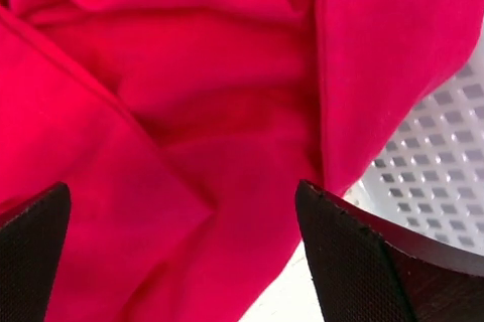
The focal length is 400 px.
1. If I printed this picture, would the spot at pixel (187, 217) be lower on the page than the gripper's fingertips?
yes
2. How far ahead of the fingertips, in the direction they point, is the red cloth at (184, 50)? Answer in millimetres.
about 53 millimeters
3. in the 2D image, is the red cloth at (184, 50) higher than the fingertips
yes
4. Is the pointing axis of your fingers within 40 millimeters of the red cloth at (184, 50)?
yes
